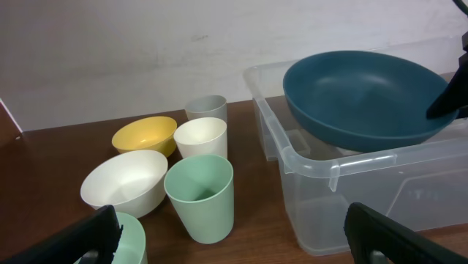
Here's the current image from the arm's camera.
Q: Seen from the wrist camera, if the arm fetches the green cup and brings it back to the gripper's starting point, is the trip out a move to the left? Format: JSON
A: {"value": "yes"}
Q: Suppose a toy car drives from the container @ x=406, y=180 straight to the photo's right side. Does it have to cross the middle of the photo? Format: JSON
A: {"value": "no"}
